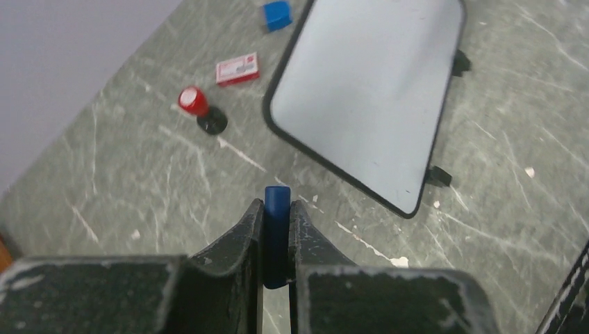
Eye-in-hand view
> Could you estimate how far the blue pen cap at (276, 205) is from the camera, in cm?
12.2 cm or so.
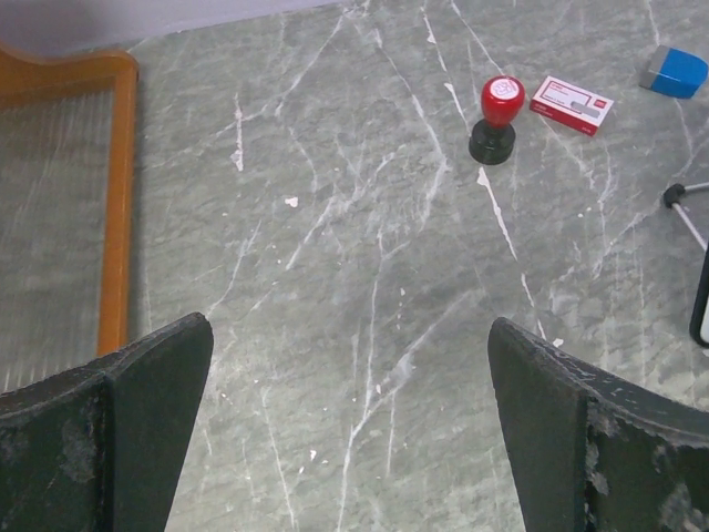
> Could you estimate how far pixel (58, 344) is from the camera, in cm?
40.2 cm or so.
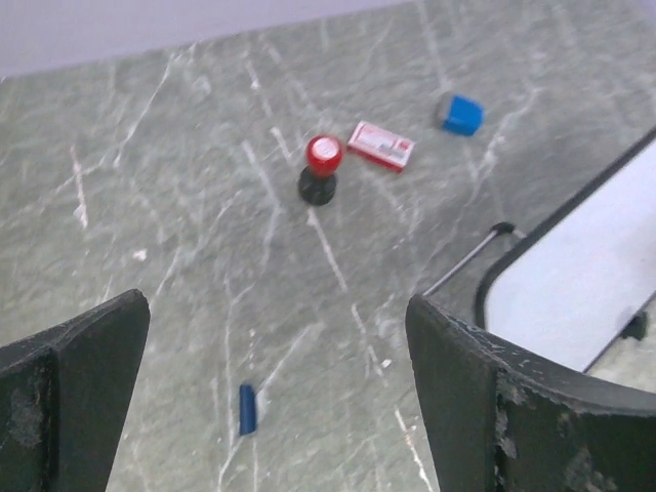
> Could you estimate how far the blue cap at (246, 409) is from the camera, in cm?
37.3 cm or so.
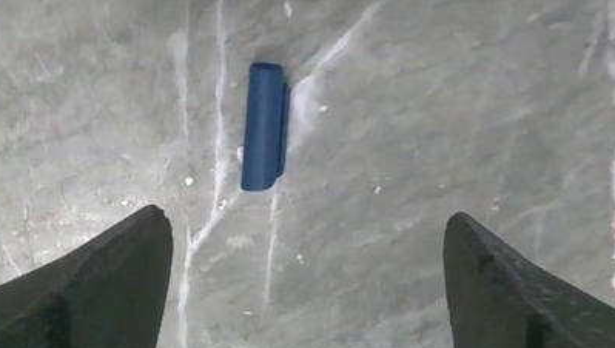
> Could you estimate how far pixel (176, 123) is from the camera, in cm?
22.1 cm or so.
